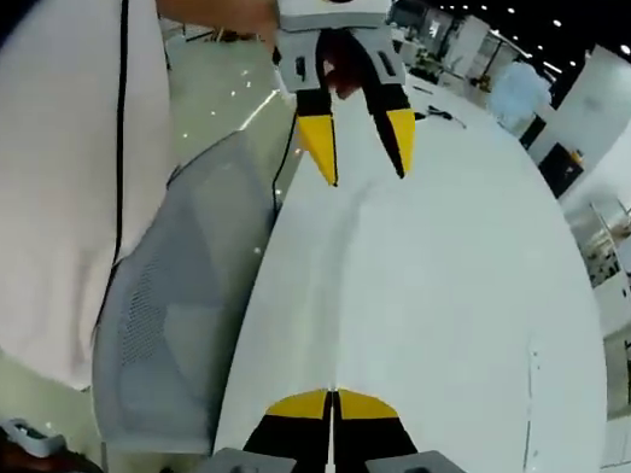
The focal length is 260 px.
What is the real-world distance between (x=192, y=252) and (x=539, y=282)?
0.787m

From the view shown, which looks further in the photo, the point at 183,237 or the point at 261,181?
the point at 261,181

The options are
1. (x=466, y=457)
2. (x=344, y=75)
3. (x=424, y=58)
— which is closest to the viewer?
(x=344, y=75)

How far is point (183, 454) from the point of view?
201 millimetres

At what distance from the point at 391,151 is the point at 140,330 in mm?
274

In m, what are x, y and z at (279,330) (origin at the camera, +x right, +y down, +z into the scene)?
(-0.051, 0.128, 0.334)

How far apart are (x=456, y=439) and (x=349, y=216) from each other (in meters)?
0.442

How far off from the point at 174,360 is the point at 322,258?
0.270 m

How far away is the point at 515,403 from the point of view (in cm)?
29.2

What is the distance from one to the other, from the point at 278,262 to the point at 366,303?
5.96 inches

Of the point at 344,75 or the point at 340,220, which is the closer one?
the point at 344,75

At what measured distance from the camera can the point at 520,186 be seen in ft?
2.509

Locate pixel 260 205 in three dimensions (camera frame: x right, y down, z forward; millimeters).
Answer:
(-97, -55, 437)

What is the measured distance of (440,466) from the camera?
3.9 cm

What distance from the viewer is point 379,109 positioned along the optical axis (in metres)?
0.154

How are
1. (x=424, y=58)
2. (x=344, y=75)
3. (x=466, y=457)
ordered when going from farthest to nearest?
(x=424, y=58)
(x=466, y=457)
(x=344, y=75)

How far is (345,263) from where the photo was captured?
41.4cm

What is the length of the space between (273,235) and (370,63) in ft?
1.048

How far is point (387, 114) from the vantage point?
151mm

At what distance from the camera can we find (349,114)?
74.0 cm

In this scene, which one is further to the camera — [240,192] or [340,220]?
[340,220]

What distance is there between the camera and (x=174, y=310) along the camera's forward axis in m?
0.250

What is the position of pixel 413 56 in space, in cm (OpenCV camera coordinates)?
(179.1, -359.8, 378.3)
